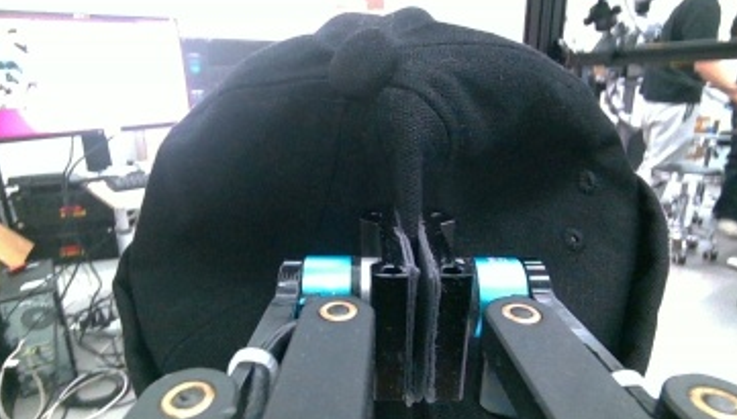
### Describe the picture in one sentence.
A two-fingered gripper is in front of a black cap, with a monitor, cables and people in a bright room behind it.

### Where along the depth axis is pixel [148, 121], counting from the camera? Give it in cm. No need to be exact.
152 centimeters

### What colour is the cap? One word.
Black

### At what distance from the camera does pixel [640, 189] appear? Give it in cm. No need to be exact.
15 centimeters

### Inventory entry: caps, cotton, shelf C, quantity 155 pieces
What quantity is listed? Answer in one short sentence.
The listed quantity is 155 pieces.

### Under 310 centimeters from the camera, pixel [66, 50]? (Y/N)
Y

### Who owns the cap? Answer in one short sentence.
I can't tell from the photo who owns the cap.

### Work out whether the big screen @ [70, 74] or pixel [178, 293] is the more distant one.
the big screen @ [70, 74]

